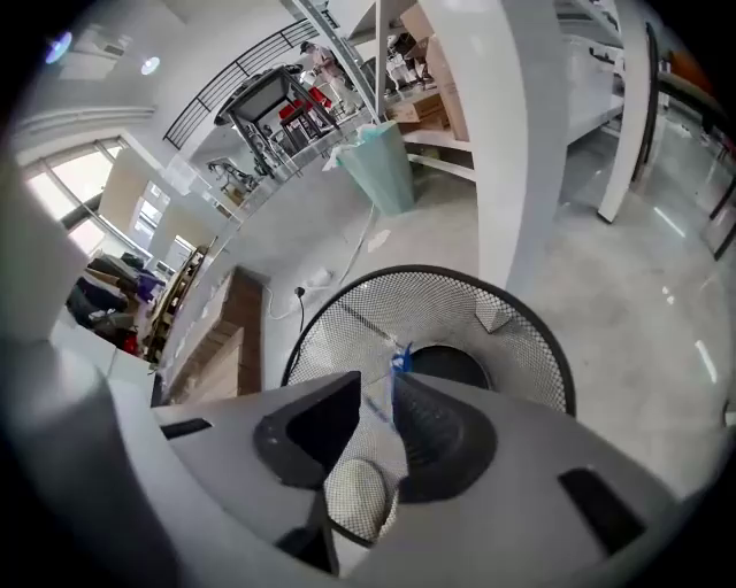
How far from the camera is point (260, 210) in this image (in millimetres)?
650

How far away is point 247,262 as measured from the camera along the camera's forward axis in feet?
2.525

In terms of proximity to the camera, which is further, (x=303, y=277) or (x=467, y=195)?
(x=303, y=277)

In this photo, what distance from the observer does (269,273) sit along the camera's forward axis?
85.8cm

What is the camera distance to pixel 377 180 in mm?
507

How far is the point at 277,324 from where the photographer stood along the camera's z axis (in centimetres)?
65.3

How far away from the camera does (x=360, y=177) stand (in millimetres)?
517

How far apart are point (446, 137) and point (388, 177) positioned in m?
0.238

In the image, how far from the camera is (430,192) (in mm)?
610

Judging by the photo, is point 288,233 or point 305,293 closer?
point 305,293

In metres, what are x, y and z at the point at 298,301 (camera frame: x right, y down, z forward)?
(-0.288, 0.059, 0.627)

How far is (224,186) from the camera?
3.377m

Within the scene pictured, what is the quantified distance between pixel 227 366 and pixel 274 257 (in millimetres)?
553

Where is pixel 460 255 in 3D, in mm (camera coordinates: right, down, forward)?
(228, -81, 427)

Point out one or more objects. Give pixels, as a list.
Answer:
- bin [495,327]
- blue wrapper [400,360]

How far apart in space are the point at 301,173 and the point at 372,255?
1.559 feet

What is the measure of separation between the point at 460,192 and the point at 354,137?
44.9cm

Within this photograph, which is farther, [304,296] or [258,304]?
[258,304]
